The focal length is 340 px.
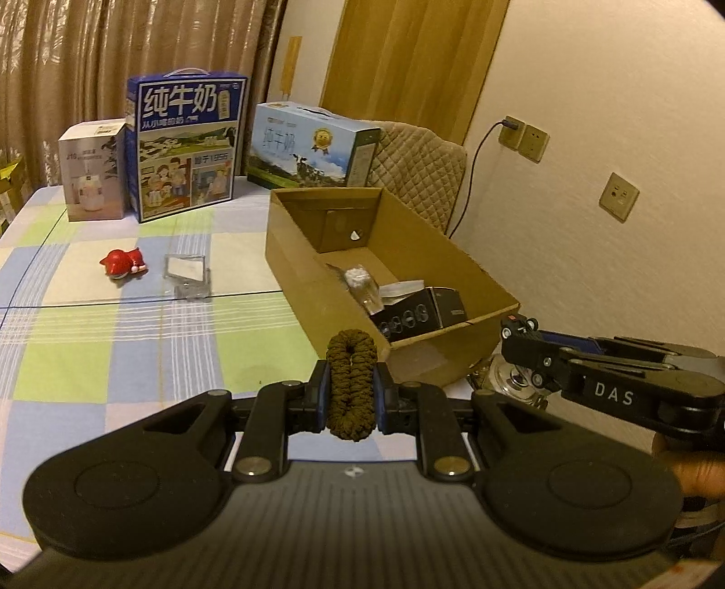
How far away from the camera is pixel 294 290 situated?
0.461 metres

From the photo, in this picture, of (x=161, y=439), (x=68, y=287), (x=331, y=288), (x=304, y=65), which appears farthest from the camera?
(x=304, y=65)

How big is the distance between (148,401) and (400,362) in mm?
278

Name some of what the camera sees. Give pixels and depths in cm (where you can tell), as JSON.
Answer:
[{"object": "black case", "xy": [419, 312], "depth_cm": 33.2}, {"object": "clear bag", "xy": [362, 284]}, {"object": "padded chair", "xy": [421, 164], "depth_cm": 93.3}, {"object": "red figurine", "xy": [122, 262], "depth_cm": 42.0}, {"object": "open cardboard box", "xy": [290, 271], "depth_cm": 46.1}, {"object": "table", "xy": [91, 339], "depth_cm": 34.2}]

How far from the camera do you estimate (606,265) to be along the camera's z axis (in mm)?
628

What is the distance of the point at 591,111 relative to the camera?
0.585m

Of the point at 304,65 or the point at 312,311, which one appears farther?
the point at 304,65

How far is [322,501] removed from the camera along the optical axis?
2.01 inches

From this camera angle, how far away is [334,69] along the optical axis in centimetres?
71.6

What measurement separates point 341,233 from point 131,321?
384mm

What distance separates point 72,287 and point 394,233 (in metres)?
0.553

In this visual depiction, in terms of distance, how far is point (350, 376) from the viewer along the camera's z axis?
0.150 meters

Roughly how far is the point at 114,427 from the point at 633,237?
952mm

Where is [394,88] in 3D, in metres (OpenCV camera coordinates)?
(0.109, -0.544, 0.801)

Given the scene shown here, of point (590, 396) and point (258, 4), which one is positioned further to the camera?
point (258, 4)

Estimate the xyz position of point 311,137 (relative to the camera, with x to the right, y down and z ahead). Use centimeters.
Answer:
(-9.1, -31.9, 66.4)

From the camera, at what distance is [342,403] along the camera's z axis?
0.141 metres

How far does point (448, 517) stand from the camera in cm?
4.6
